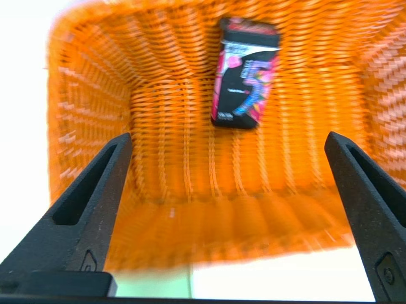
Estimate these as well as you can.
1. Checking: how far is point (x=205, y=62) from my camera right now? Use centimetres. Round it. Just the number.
26
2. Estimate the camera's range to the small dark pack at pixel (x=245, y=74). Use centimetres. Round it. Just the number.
20
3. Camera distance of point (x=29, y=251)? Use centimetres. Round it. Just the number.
6
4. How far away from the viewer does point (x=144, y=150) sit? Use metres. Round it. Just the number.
0.27
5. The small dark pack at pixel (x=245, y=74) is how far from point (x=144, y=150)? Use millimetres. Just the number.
122
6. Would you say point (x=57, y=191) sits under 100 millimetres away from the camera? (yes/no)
No.
